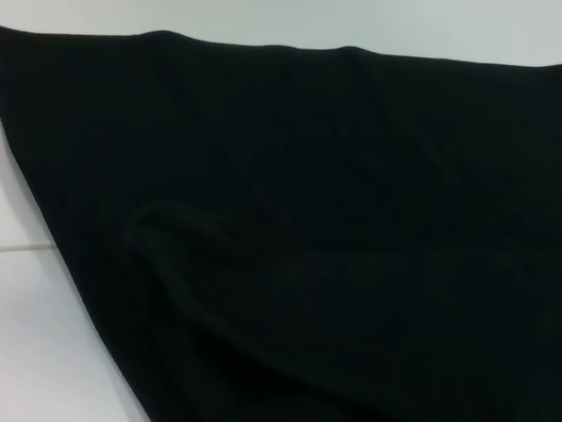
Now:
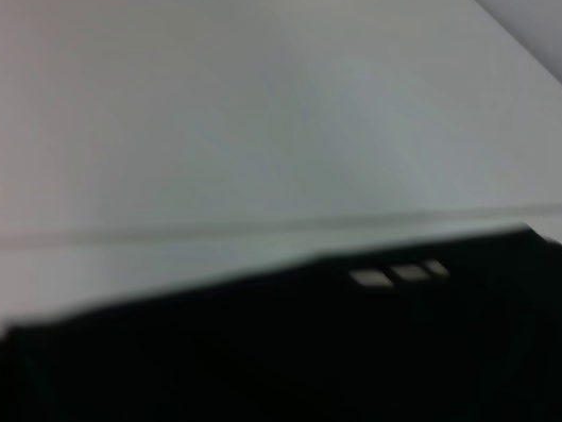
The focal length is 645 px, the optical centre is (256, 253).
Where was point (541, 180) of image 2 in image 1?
out of view
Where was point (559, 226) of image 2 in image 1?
out of view
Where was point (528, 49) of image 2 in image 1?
out of view
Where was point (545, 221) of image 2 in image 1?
out of view
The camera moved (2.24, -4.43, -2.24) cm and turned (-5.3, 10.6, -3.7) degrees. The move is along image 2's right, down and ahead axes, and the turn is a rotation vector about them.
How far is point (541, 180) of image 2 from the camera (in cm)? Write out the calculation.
In image 1: out of view, so can't triangulate
Depth by eye ≈ 65.0 cm
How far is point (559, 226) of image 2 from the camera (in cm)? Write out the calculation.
In image 1: out of view, so can't triangulate
Depth by eye ≈ 59.8 cm
